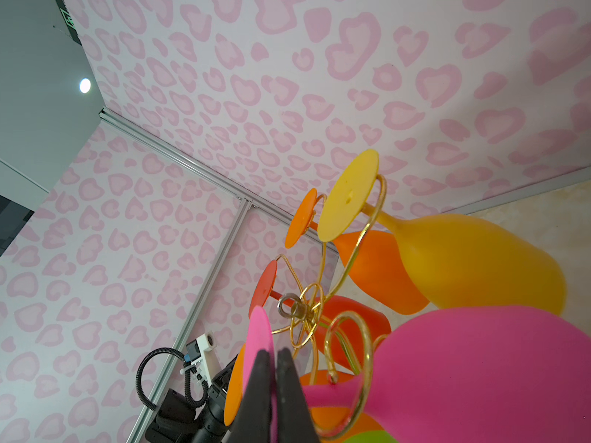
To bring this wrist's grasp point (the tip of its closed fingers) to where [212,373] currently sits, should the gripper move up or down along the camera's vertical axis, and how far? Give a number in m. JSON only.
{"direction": "down", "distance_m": 0.196}

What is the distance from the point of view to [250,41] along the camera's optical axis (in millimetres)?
435

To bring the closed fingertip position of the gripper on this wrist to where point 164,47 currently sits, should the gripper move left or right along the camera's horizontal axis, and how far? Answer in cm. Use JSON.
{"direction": "left", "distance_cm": 27.2}

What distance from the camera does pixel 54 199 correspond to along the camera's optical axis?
68.9cm

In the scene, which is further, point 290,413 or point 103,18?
point 103,18

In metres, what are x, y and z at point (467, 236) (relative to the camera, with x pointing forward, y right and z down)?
(0.196, 0.125, 0.010)

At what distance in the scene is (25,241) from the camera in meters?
0.64

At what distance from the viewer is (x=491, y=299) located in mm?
188

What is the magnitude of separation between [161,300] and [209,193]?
368 mm

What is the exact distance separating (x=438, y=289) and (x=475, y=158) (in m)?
0.37

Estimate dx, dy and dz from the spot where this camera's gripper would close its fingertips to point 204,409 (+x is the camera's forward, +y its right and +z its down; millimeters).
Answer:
(323, -149, 257)

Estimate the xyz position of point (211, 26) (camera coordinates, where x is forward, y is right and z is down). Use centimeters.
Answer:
(43.7, -15.3, -33.0)

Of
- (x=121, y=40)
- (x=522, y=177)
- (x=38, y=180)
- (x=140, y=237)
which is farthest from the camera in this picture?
(x=38, y=180)

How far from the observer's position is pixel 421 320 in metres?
0.12

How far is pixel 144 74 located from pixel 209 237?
1.574ft

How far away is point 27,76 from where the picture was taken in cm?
147.6

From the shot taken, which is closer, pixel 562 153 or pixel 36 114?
pixel 562 153

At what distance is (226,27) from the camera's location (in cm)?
43.0

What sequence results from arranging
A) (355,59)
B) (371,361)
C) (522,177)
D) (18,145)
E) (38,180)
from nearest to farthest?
(371,361), (355,59), (522,177), (18,145), (38,180)

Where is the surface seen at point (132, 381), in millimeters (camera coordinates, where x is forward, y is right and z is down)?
(670, -475, 435)

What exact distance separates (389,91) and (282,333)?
2.463 ft

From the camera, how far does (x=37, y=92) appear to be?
1575 mm

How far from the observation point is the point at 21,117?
1562 mm

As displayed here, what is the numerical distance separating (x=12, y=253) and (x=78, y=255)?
16.2 centimetres

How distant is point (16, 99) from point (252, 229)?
195.6 centimetres

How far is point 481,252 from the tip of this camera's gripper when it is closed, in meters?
0.17

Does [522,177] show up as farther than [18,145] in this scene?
No
